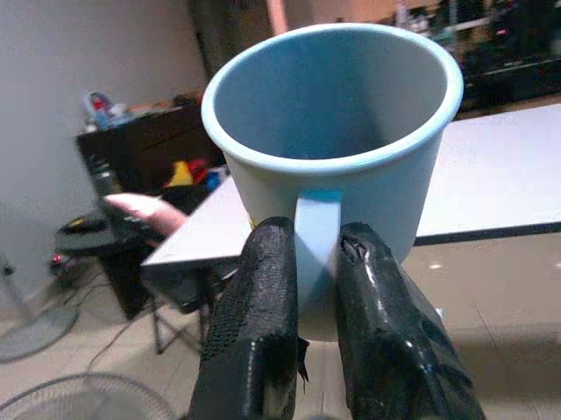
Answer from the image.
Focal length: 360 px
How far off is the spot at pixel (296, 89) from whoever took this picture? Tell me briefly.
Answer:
0.141 metres.
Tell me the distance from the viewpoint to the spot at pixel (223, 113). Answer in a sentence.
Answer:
The camera is 0.116 metres from the spot at pixel (223, 113).
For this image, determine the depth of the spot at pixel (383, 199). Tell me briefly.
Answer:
Approximately 0.096 metres.
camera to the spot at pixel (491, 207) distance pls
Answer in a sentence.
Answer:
The depth is 0.523 metres.
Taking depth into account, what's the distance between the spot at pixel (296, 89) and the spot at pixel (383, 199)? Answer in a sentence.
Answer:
It's about 0.067 metres.
